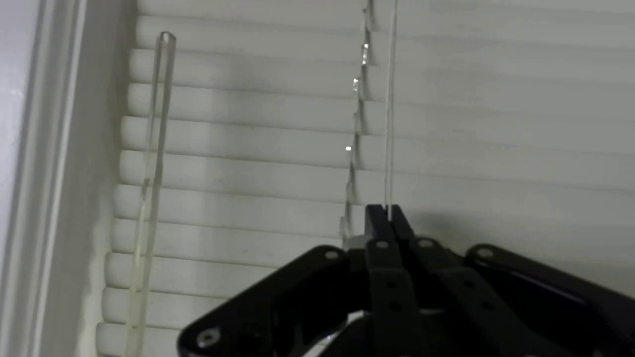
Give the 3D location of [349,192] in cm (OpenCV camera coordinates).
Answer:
(1.6, 0.6, 19.8)

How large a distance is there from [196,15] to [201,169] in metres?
0.09

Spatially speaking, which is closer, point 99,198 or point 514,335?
point 514,335

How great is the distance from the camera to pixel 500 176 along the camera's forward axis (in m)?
0.20

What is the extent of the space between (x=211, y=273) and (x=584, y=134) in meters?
0.21

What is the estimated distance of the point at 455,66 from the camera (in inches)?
7.87

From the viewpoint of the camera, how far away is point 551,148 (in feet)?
0.64

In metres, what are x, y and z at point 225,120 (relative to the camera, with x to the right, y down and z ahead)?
(-0.053, -0.034, 0.203)

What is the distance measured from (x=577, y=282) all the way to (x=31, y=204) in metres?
0.23

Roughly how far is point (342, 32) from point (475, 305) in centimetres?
16.3

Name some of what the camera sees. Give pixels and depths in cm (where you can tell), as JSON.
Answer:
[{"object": "slats", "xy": [278, 149], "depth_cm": 20.1}, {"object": "clear wand", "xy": [153, 149]}]

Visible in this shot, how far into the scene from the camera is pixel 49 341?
0.19 metres

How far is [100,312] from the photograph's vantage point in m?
0.20

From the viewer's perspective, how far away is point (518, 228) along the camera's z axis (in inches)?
7.64

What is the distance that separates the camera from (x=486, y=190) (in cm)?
19.6

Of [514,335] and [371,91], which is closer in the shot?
[514,335]

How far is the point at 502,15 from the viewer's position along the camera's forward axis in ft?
0.66
